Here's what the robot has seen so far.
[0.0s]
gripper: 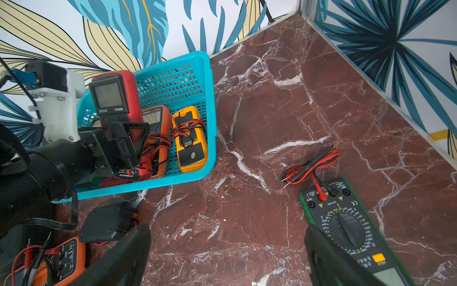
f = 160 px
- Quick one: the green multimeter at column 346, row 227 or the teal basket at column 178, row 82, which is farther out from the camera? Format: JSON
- {"answer": "teal basket"}
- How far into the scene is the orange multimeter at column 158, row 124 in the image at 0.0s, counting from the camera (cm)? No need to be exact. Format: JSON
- {"answer_cm": 38}
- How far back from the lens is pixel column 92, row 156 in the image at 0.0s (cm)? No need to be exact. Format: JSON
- {"answer_cm": 22}
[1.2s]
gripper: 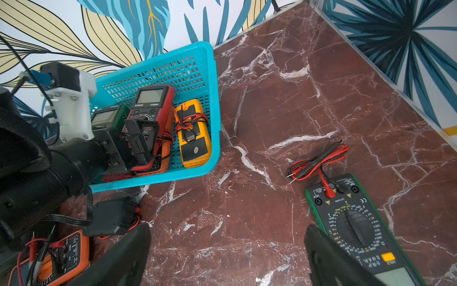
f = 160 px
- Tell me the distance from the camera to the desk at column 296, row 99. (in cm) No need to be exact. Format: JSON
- {"answer_cm": 35}
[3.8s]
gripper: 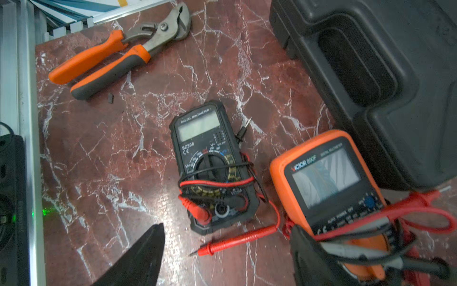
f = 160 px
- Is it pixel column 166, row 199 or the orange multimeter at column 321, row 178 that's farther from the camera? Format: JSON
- {"answer": "pixel column 166, row 199"}
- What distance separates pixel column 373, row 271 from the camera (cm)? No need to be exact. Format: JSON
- {"answer_cm": 13}
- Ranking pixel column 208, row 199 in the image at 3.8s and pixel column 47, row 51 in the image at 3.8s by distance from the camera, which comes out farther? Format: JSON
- {"answer": "pixel column 47, row 51 in the image at 3.8s"}
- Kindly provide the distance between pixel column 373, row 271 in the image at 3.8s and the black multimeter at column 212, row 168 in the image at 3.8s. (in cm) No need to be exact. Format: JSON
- {"answer_cm": 15}
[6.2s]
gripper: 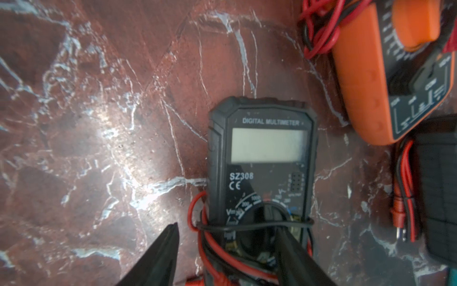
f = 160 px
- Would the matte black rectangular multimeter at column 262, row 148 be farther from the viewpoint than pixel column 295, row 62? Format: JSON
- {"answer": false}
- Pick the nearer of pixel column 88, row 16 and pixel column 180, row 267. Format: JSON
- {"answer": "pixel column 88, row 16"}
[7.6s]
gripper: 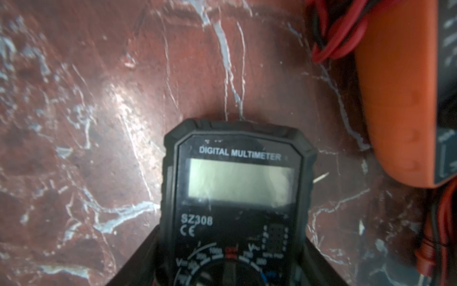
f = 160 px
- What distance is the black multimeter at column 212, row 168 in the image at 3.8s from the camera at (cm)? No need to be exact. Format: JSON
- {"answer_cm": 15}
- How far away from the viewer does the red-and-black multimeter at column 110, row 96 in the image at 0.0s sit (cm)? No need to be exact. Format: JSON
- {"answer_cm": 27}
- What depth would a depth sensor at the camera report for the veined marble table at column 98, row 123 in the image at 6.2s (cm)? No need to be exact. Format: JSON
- {"answer_cm": 10}
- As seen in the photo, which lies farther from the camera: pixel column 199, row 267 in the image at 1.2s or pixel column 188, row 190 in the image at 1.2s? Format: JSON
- {"answer": "pixel column 188, row 190 in the image at 1.2s"}
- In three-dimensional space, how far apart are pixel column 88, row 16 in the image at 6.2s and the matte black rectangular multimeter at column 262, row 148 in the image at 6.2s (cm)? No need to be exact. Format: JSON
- {"answer_cm": 12}
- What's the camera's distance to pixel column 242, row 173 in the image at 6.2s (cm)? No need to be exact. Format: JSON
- {"answer_cm": 9}
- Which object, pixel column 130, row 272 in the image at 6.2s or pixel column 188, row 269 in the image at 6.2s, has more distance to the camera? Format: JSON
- {"answer": "pixel column 188, row 269 in the image at 6.2s"}
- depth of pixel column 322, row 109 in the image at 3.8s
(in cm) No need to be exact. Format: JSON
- {"answer_cm": 20}
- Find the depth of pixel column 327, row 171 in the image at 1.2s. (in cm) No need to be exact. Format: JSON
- {"answer_cm": 29}
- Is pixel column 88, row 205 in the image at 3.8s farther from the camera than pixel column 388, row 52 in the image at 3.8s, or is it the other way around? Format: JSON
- {"answer": "pixel column 88, row 205 in the image at 3.8s"}
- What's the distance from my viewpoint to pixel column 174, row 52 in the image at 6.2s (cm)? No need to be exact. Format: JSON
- {"answer_cm": 11}
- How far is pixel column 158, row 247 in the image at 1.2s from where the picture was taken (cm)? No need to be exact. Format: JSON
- {"answer_cm": 32}
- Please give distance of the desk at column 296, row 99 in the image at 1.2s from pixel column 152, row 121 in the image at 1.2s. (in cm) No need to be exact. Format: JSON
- {"answer_cm": 30}
